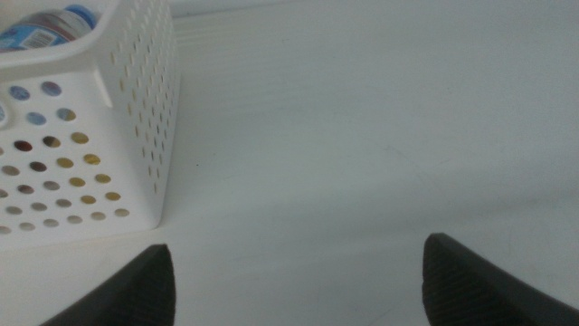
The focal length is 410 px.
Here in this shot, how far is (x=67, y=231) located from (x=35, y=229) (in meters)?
0.02

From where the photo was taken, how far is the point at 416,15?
532 millimetres

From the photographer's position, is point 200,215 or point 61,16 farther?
point 61,16

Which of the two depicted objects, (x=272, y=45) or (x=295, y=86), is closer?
(x=295, y=86)

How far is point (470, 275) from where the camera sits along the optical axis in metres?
0.09

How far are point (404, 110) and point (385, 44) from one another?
0.14m

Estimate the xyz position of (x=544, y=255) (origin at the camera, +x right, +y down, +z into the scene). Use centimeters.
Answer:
(15.0, 5.4, 24.6)

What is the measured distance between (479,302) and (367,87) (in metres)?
0.34

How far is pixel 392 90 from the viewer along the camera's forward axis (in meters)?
0.40

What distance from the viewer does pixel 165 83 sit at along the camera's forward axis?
35.8 cm

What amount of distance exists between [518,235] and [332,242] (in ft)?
0.38

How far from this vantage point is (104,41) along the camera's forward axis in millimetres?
203

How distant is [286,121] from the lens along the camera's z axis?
1.244 feet

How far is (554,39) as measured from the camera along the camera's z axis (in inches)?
17.69

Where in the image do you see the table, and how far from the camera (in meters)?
(363, 136), 0.351 meters

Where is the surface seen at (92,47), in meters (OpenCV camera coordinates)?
(-0.093, -0.054, 0.189)

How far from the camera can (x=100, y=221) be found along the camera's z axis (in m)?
0.28

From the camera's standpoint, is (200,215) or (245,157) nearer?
(200,215)

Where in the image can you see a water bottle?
[45,26]

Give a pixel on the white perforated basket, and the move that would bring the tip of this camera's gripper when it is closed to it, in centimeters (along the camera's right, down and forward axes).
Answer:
[136,108], offset (-10.2, -6.4, 13.7)
